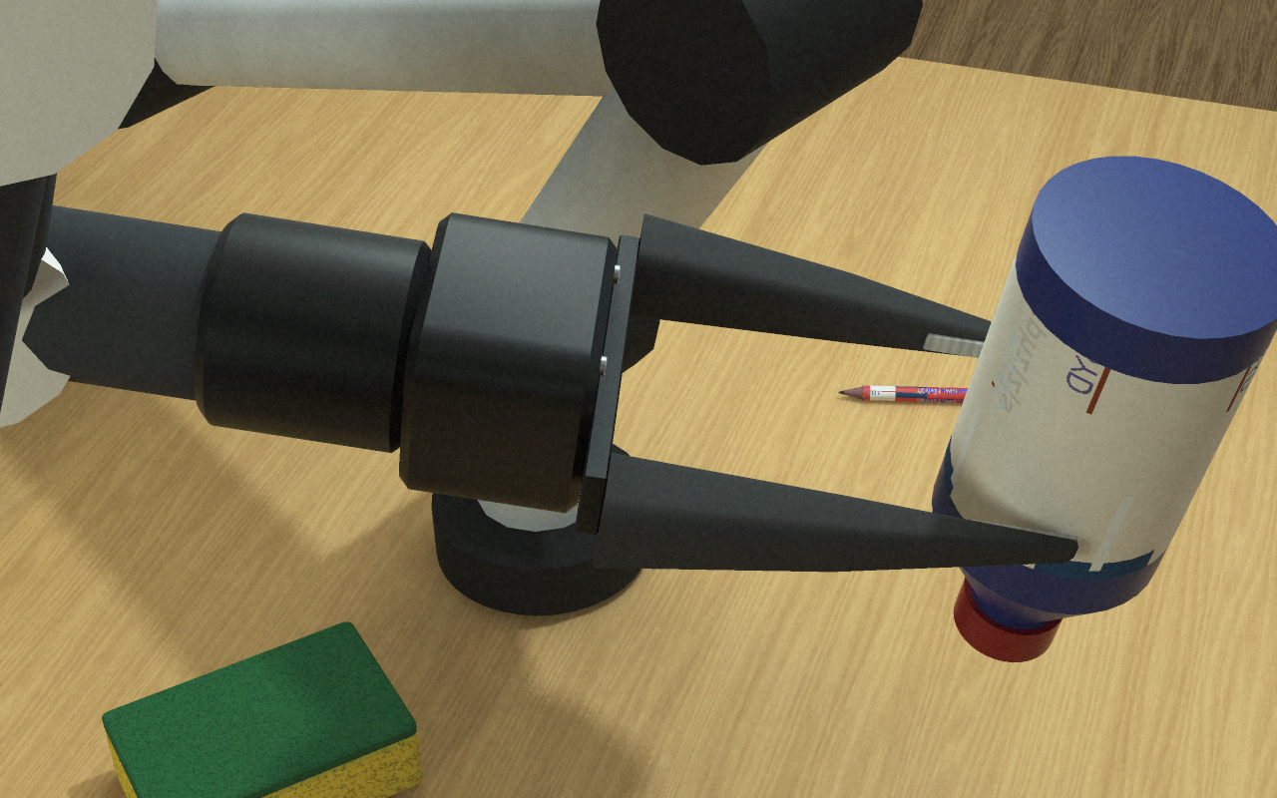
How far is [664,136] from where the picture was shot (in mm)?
666

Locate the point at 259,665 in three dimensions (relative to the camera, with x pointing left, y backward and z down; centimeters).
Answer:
(15.3, -80.9, 10.8)

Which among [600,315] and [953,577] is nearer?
[600,315]

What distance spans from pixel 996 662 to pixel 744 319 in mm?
348

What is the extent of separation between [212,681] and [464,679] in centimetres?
10.7

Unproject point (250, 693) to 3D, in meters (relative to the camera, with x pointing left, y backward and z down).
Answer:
(0.154, -0.797, 0.117)

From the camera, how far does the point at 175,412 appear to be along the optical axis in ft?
3.284

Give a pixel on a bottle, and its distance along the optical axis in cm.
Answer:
(1105, 386), 47.1 cm

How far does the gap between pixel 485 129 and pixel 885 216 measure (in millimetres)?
256

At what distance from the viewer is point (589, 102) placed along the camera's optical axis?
1.244m

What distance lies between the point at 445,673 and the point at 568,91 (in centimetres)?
26.8

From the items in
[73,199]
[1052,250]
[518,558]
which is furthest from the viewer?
[73,199]

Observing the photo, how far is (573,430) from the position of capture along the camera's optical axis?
499mm

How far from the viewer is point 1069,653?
2.805 ft

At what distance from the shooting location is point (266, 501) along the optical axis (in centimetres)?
94.5

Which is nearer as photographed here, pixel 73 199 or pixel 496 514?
pixel 496 514

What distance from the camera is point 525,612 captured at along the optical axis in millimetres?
874

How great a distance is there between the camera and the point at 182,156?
120.1 centimetres
